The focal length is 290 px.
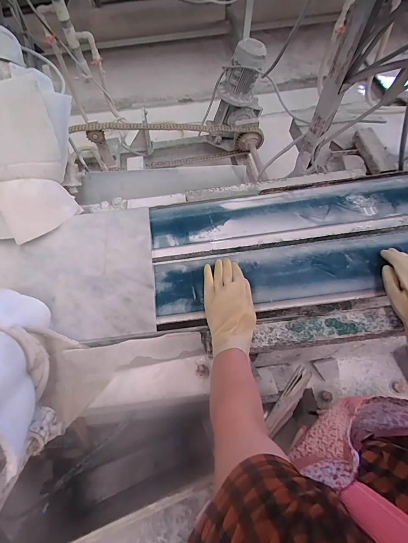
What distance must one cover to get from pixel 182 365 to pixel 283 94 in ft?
7.581

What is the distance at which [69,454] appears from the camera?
41.17 inches

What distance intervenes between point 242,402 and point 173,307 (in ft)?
0.862

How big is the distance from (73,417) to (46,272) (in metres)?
0.286

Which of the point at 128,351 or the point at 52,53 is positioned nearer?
the point at 128,351

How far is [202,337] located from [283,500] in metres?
0.366

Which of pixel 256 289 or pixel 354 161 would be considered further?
pixel 354 161

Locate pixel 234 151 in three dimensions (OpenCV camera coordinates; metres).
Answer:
(0.155, -0.649, 1.526)

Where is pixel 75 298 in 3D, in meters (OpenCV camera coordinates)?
(-0.259, 0.052, 0.563)

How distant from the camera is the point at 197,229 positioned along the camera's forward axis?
2.161 ft

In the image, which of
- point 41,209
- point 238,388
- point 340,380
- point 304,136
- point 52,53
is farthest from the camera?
point 52,53

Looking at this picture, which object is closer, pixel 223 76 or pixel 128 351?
pixel 128 351

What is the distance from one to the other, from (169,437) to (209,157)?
1313mm

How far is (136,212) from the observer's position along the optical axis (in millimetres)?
670

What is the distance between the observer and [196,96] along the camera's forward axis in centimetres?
206.6

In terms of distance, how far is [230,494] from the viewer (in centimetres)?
22.5

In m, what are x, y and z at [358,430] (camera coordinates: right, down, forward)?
(0.154, 0.159, 0.330)

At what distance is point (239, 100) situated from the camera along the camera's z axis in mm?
1385

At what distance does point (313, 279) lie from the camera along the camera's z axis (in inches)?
23.78

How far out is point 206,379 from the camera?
56.7 cm

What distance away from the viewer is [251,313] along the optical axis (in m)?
0.519

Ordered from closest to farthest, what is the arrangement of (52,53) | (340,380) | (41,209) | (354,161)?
1. (41,209)
2. (340,380)
3. (354,161)
4. (52,53)

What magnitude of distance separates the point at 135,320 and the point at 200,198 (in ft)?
1.086
